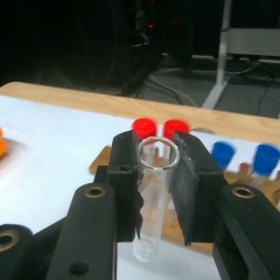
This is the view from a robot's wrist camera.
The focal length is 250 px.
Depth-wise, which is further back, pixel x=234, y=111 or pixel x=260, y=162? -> Pixel x=234, y=111.
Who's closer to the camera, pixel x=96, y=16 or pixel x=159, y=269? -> Pixel x=159, y=269.
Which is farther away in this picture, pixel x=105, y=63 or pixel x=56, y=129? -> Pixel x=105, y=63.
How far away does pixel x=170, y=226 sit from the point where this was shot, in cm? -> 26 cm.
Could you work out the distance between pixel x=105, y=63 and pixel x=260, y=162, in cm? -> 153 cm.
